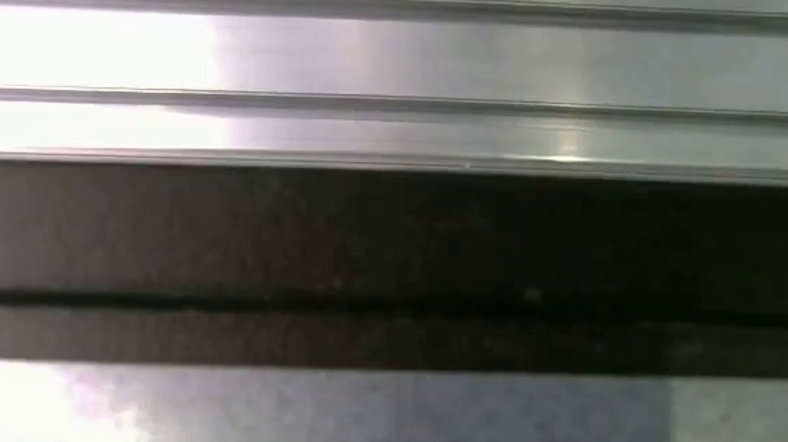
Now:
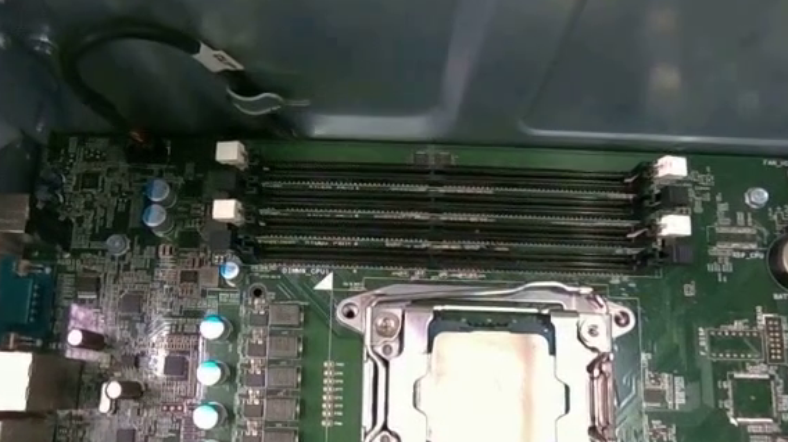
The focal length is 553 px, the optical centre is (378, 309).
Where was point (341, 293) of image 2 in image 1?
out of view
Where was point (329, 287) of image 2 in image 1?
out of view
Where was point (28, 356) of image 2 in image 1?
out of view
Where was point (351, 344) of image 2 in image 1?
out of view
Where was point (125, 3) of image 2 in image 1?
out of view
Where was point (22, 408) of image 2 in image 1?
out of view
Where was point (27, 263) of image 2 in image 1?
out of view
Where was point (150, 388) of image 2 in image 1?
out of view
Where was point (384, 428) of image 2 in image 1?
out of view
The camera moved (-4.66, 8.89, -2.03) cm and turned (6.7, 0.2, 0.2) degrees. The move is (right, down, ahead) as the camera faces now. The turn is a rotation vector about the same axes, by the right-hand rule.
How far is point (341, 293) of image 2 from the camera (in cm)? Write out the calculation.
Same point in image 1: out of view, so can't triangulate
Depth by eye ≈ 19.0 cm
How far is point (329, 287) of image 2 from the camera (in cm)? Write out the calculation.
Same point in image 1: out of view, so can't triangulate
Depth by eye ≈ 19.0 cm
